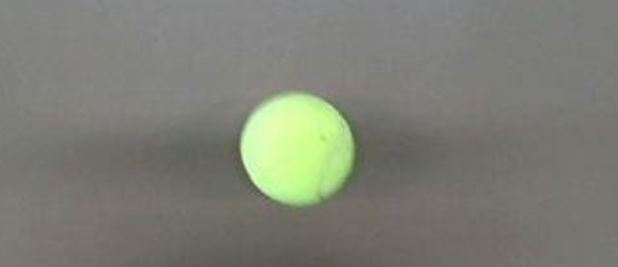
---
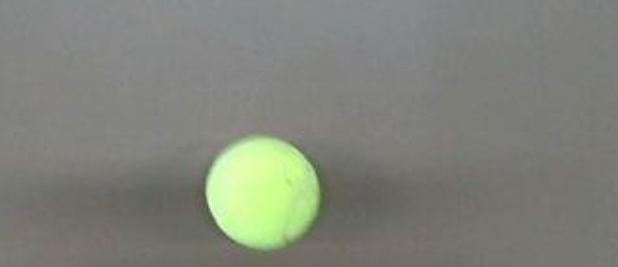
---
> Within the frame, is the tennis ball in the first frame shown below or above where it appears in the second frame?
above
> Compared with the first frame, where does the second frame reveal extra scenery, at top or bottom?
top
